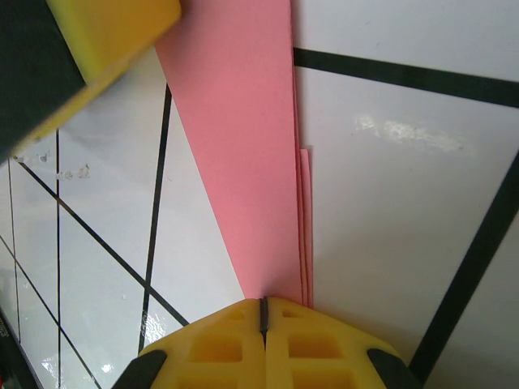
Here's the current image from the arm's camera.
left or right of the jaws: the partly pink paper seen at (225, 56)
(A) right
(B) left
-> B
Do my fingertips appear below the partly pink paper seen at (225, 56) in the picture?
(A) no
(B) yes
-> B
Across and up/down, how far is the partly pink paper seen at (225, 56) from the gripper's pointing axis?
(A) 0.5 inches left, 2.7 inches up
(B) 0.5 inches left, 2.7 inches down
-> A
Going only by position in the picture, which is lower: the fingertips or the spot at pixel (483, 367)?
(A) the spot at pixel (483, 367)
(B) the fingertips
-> A
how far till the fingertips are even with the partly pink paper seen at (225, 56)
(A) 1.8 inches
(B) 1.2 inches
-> B
